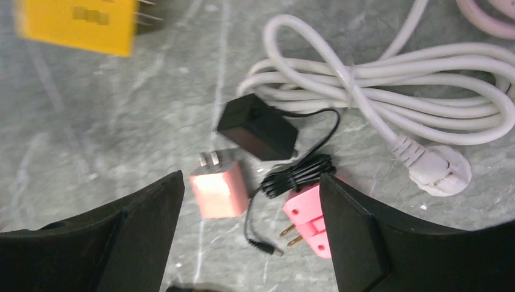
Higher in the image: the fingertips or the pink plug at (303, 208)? In the image, the fingertips appear higher than the pink plug at (303, 208).
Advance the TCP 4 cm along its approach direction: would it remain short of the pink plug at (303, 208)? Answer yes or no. no
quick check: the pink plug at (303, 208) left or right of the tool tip The pink plug at (303, 208)? right.
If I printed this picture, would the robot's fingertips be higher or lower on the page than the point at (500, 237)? In the picture, the robot's fingertips appear higher than the point at (500, 237).
